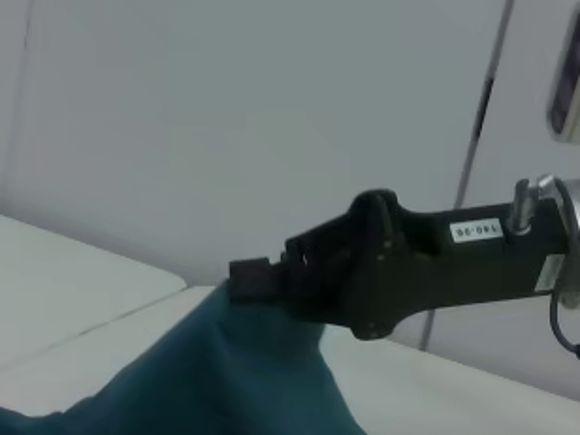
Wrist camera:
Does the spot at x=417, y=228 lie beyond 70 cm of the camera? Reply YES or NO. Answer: NO
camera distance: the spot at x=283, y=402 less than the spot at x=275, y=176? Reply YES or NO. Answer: YES
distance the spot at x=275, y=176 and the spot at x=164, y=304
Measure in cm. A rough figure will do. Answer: ~13 cm
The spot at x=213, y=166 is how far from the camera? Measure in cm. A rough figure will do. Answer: ~90 cm
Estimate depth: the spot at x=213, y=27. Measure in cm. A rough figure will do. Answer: ~88 cm
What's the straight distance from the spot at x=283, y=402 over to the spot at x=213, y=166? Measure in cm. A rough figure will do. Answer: ~38 cm
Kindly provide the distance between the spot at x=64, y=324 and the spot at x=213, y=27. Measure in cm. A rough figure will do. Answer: ~27 cm
